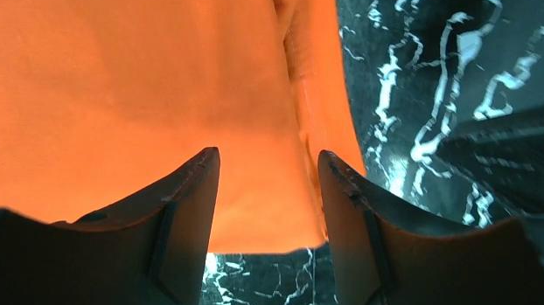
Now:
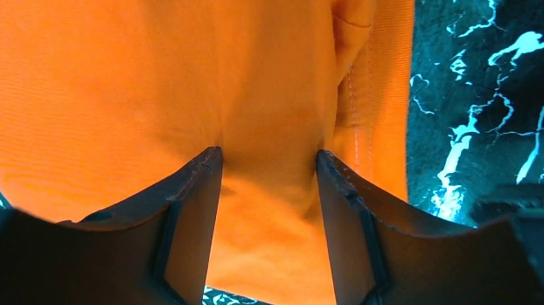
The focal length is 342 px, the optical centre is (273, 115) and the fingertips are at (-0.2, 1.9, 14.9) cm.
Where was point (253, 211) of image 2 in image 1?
[232, 165]
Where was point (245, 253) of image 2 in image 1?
[231, 207]
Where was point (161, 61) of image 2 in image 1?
[123, 44]
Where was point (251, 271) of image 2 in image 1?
[237, 225]
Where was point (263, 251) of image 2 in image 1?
[245, 201]
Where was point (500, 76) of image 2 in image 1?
[406, 17]
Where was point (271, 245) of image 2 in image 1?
[251, 194]
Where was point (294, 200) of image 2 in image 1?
[265, 147]
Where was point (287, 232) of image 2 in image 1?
[263, 178]
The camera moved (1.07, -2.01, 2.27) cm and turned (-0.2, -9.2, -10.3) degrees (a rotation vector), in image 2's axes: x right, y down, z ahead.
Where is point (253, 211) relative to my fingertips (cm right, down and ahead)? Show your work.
Same point in image 1: (232, 165)
Lens distortion: small
Corrected for the turn = (232, 165) rotated by (0.2, 9.2, 10.3) degrees = (279, 160)
Parallax in y = 160 - 211 = -51 px
Pixels from centre = 160 - 115 = 45 px
Depth = (focal length · move down - pixels from centre · move ahead) / parallax = (342 · (-2.01) - 45 · 2.27) / (-51) = (-687.42 - 102.15) / (-51) = -789.57 / (-51) = 15.5 cm
Right of the camera = (x - centre x) · depth / focal length = (253 - 273) · 15.5 / 342 = -0.9 cm
Down from the camera = (y - centre y) · depth / focal length = (211 - 115) · 15.5 / 342 = 4.4 cm
Offset = (right, down, depth) - fingertips = (-0.9, 4.4, 15.5) - (-0.2, 1.9, 14.9) = (-0.7, 2.5, 0.6) cm
Between the fingers? no
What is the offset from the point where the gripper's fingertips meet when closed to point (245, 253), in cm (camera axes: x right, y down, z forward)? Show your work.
Same point in image 1: (231, 207)
Lens distortion: small
Corrected for the turn = (231, 207) rotated by (0.2, 9.2, 10.3) degrees = (270, 201)
Parallax in y = 201 - 253 = -52 px
Pixels from centre = 201 - 115 = 86 px
Depth = (focal length · move down - pixels from centre · move ahead) / parallax = (342 · (-2.01) - 86 · 2.27) / (-52) = (-687.42 - 195.22) / (-52) = -882.64 / (-52) = 17.0 cm
Right of the camera = (x - centre x) · depth / focal length = (245 - 273) · 17.0 / 342 = -1.4 cm
Down from the camera = (y - centre y) · depth / focal length = (253 - 115) · 17.0 / 342 = 6.9 cm
Offset = (right, down, depth) - fingertips = (-1.4, 6.9, 17.0) - (-0.2, 1.9, 14.9) = (-1.2, 5.0, 2.1) cm
Between the fingers? no
